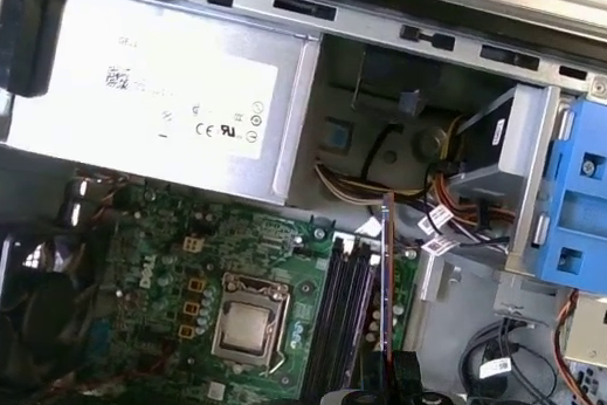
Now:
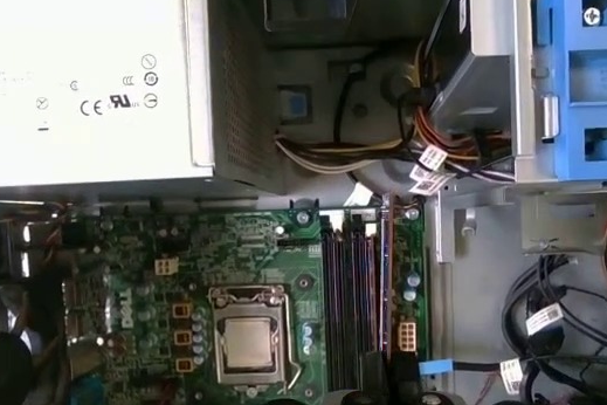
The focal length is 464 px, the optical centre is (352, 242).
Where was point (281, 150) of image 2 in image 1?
[317, 173]
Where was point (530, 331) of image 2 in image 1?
[481, 375]
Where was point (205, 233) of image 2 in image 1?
[233, 224]
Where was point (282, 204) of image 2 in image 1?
[304, 216]
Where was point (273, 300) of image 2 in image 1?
[276, 296]
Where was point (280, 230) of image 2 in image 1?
[298, 239]
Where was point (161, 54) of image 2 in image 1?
[268, 104]
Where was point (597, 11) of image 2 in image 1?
[592, 164]
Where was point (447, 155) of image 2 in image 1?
[453, 215]
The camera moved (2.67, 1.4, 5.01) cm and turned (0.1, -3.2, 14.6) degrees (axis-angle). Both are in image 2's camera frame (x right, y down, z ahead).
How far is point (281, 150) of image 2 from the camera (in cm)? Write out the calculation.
In image 1: (317, 173)
Lens distortion: small
Corrected for the turn = (317, 173) rotated by (-0.1, 3.2, -14.6) degrees = (327, 182)
Disparity in x = 327 - 281 = 46 px
Pixels from centre = 327 - 352 = -25 px
Depth = (focal length * move right - pixels from centre * move ahead) / disparity = (464 * 2.67 - (-25) * 5.01) / 46 = (1238.88 - (-125.25)) / 46 = 1364.13 / 46 = 29.7 cm
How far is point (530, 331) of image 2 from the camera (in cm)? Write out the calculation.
In image 1: (481, 375)
Lens distortion: small
Corrected for the turn = (481, 375) rotated by (-0.1, 3.2, -14.6) degrees = (539, 338)
Disparity in x = 539 - 530 = 9 px, too small to triangulate
Estimated depth ≈ 28.7 cm
